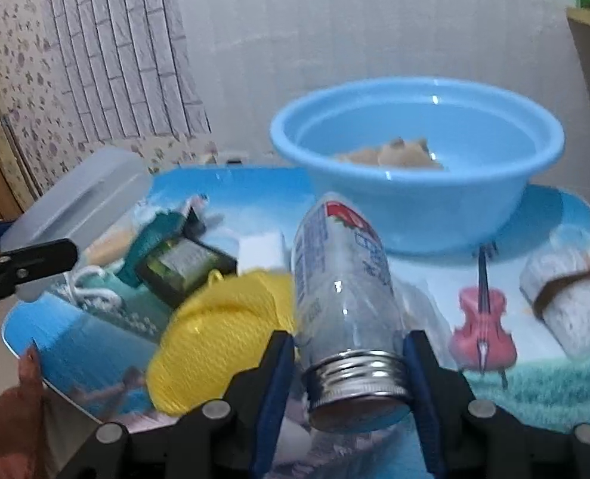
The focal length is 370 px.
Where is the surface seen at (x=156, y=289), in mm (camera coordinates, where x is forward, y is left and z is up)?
(283, 114, -39)

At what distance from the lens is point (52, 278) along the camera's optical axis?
0.186 metres

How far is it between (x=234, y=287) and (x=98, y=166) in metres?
0.120

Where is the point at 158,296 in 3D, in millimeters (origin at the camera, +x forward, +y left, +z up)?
(292, 116, -47)

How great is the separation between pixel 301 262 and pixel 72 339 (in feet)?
0.857

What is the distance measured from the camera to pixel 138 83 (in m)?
0.963

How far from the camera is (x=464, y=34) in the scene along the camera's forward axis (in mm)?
607

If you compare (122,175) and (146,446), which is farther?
(122,175)

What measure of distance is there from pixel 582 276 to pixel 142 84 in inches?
44.24

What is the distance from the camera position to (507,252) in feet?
0.872

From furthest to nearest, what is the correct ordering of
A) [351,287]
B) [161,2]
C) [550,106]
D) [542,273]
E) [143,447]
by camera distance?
[161,2]
[550,106]
[542,273]
[351,287]
[143,447]

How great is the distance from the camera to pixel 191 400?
6.84 inches

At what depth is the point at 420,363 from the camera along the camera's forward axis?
0.304 ft

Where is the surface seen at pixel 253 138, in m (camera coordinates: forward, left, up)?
(0.955, 0.115, 0.271)

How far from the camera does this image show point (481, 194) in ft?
0.715

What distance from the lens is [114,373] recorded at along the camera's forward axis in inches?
9.51

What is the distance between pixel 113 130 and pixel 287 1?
0.759 meters

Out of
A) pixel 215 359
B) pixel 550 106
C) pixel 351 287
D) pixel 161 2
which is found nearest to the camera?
pixel 351 287

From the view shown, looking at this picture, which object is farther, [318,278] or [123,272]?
[123,272]

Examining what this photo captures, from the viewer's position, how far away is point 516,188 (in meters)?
0.231

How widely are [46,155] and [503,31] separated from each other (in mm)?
1734

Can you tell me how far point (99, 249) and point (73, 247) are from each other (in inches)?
8.22

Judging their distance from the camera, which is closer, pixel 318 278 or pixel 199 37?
pixel 318 278
